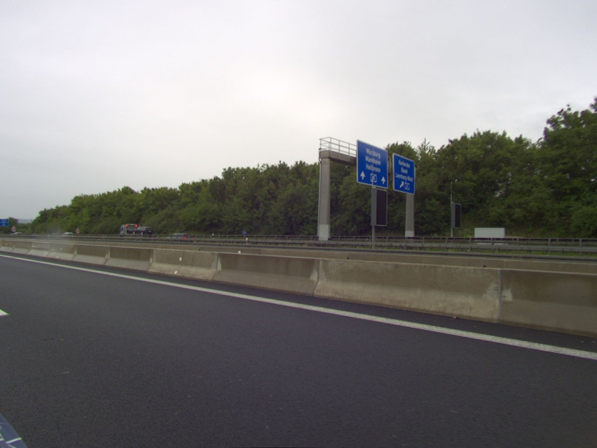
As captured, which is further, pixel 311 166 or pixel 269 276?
pixel 311 166

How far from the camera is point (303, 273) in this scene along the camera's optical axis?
27.5 ft

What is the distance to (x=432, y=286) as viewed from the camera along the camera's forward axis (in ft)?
21.8

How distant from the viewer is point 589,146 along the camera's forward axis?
36736mm

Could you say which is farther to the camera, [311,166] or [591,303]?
[311,166]

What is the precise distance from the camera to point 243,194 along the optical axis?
63.2 metres

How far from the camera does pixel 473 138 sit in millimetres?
45770

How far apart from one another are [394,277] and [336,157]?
22845mm

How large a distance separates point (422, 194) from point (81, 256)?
119 ft

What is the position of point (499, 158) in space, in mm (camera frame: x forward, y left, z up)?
(41767, -21816, 6950)

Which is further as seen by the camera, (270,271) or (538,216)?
(538,216)

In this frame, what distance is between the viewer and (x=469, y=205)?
42307mm

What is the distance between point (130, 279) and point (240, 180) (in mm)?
60184

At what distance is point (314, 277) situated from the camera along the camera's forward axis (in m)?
8.19

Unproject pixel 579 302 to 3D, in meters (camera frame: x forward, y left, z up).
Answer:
(5.39, -3.89, -1.05)

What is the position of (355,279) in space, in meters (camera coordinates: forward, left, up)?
(7.60, -1.13, -1.10)

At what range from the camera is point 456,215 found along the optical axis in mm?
38561

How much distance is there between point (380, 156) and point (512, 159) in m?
17.8

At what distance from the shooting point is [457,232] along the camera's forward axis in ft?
139

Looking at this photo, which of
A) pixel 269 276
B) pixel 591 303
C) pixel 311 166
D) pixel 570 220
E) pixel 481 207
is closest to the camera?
pixel 591 303

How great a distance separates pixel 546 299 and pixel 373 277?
2.74 meters

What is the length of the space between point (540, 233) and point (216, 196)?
52.7 meters

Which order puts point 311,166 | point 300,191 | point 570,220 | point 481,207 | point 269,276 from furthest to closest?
1. point 311,166
2. point 300,191
3. point 481,207
4. point 570,220
5. point 269,276
